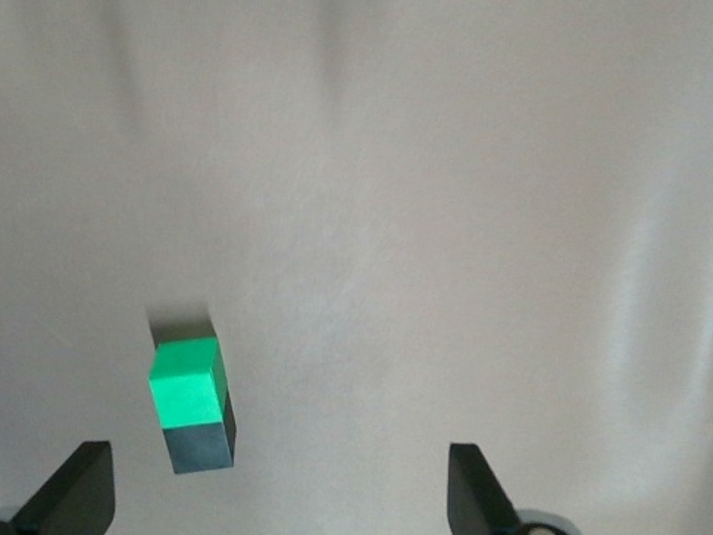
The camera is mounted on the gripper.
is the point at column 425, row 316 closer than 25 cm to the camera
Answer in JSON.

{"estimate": false}

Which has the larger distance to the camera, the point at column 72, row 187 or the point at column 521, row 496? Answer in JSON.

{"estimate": "point at column 521, row 496"}

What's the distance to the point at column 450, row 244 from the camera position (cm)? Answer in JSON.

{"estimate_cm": 31.4}

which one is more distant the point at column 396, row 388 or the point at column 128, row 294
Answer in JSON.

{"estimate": "point at column 396, row 388"}

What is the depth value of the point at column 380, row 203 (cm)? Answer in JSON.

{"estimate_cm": 29.9}

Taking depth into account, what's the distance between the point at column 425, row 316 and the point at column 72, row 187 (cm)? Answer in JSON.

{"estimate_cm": 20.3}

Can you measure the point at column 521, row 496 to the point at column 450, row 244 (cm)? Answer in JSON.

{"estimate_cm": 20.2}

